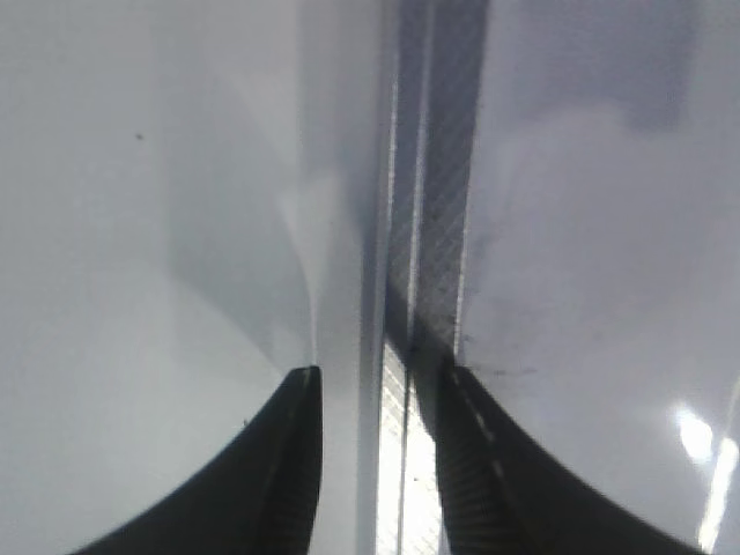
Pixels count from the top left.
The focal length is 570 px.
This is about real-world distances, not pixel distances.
dist the spot at (631, 483) to the spot at (223, 83): 13.5 centimeters.
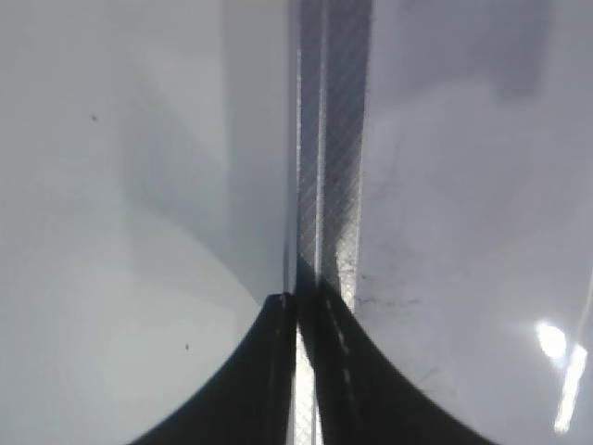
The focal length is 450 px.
dist the spot at (373, 198) to the spot at (389, 194): 0.4 centimeters.
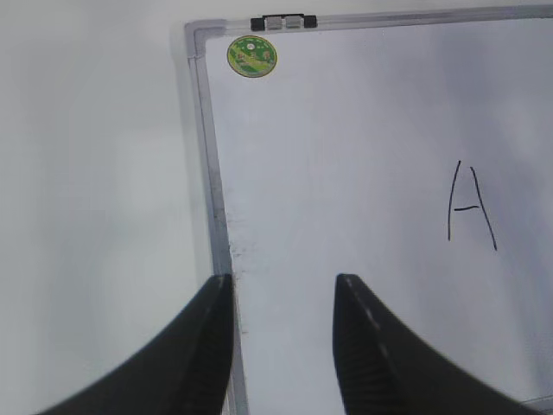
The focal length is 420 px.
dist the spot at (369, 239) to the spot at (196, 15): 31.0 centimeters.
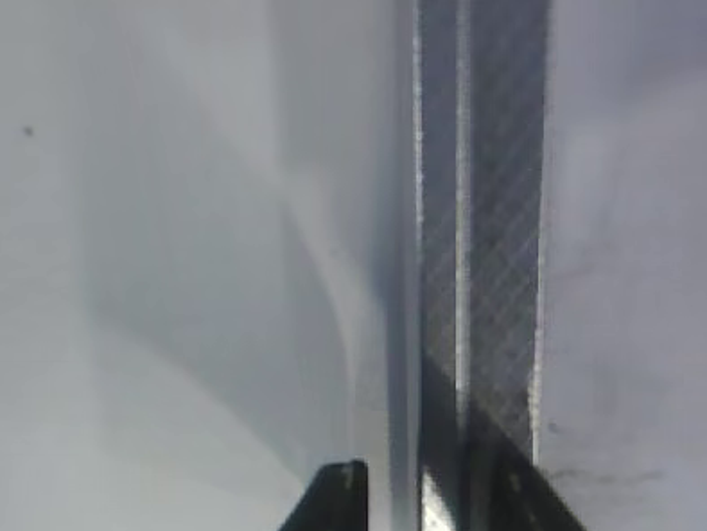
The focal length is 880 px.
dist the spot at (614, 383) to the spot at (49, 521): 8.2 centimeters.
